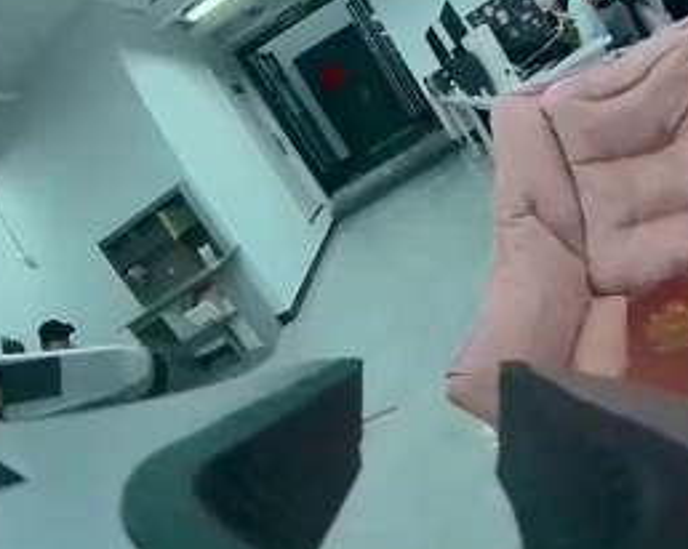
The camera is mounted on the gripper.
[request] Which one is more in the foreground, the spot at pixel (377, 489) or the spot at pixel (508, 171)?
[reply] the spot at pixel (508, 171)
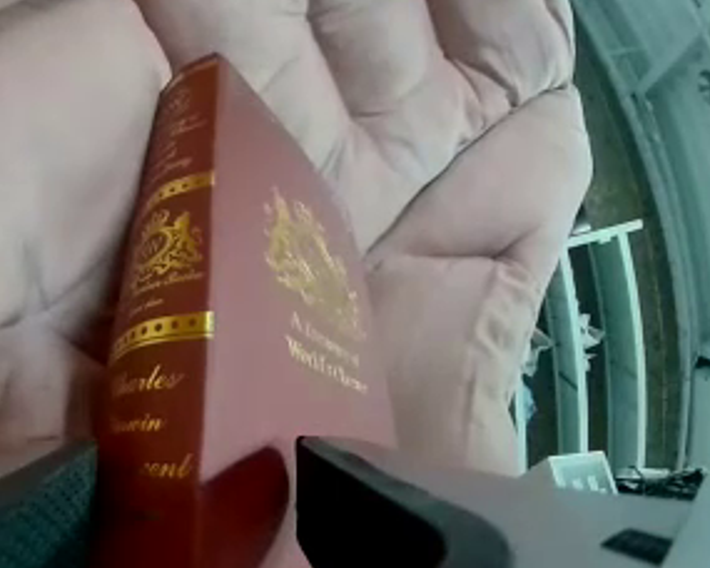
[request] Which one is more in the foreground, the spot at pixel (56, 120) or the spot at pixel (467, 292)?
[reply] the spot at pixel (56, 120)
